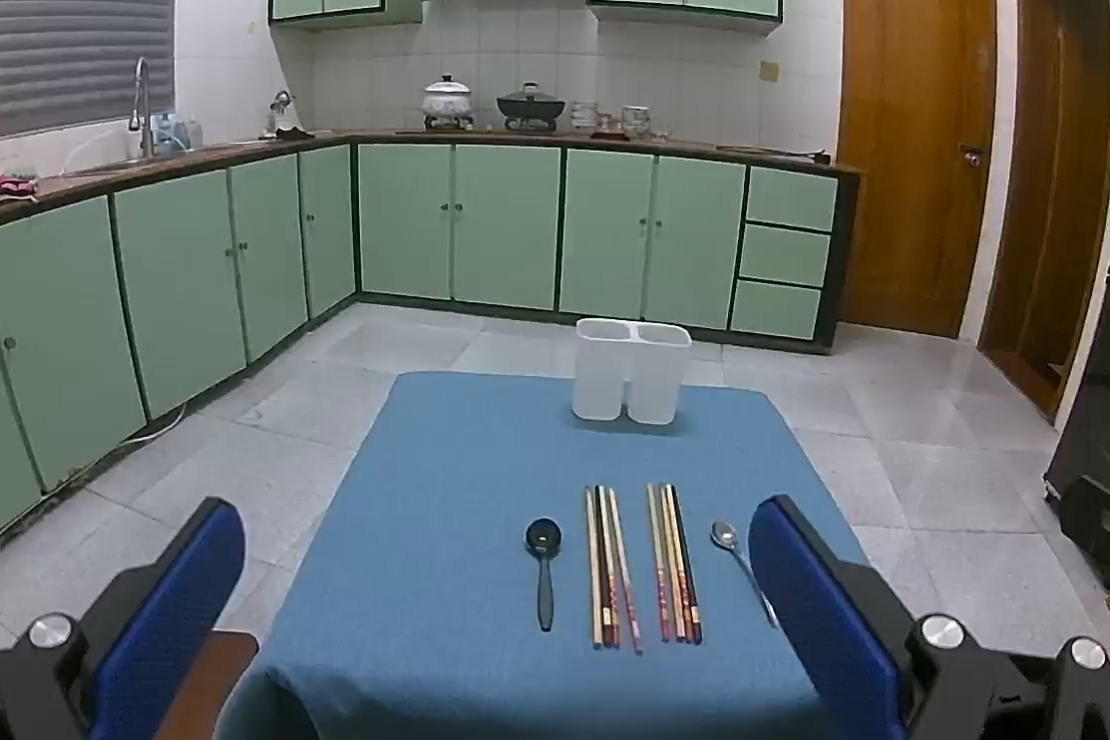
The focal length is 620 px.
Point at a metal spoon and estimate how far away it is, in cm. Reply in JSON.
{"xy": [723, 535], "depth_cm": 59.5}
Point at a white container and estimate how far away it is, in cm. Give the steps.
Pixel: (601, 336)
Edges: (600, 419), (605, 318)
Size in the image = √((605 - 600)² + (419 - 318)²) = 101 px
Actual size ≈ 13.9 cm
Depth = focal length · actual size / size in the image = 620 · 13.9 / 101 = 85.3 cm
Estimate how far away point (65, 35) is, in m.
1.51
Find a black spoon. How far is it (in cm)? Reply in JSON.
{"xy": [541, 535], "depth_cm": 59.1}
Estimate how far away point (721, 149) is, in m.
2.28
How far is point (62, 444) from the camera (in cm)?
127.2
